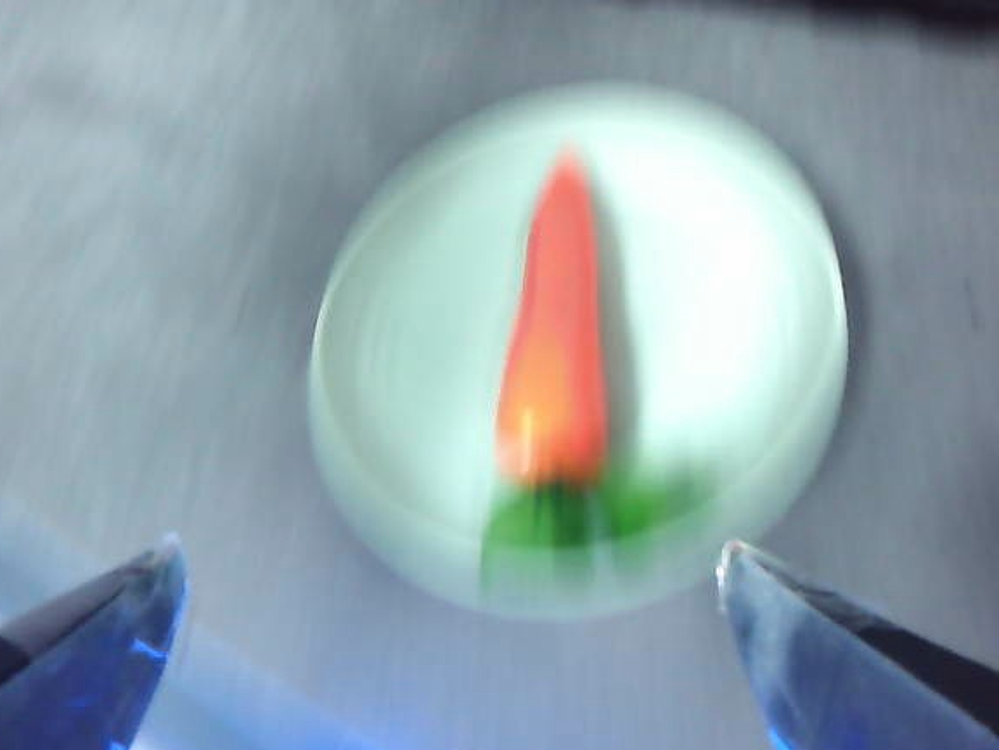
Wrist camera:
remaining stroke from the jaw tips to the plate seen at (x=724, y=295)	17.1 cm
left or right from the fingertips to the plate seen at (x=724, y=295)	Right
